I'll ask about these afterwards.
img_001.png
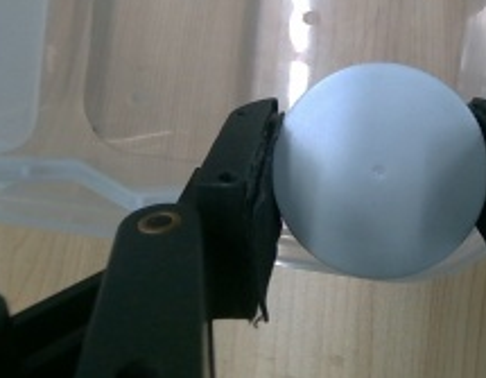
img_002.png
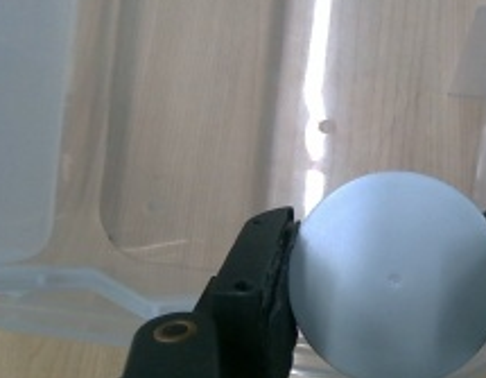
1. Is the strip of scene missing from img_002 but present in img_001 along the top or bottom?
bottom
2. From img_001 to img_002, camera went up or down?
up
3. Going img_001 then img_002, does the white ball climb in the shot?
no
